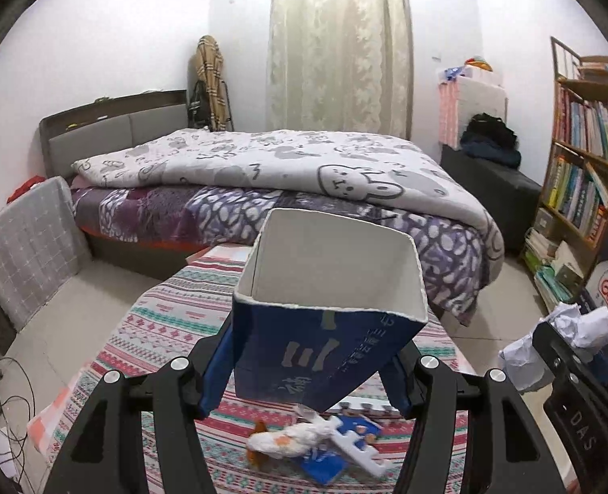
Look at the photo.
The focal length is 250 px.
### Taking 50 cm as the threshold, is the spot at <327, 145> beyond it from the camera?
yes

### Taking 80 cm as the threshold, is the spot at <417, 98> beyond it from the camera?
yes

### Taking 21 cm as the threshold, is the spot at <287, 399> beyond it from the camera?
no

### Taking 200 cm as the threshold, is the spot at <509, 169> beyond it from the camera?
no

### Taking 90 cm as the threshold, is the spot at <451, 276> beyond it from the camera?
no

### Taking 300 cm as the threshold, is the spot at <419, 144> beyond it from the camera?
no

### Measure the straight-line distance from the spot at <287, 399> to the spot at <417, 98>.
Looks like 261.6 cm.

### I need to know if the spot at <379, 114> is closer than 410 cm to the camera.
yes

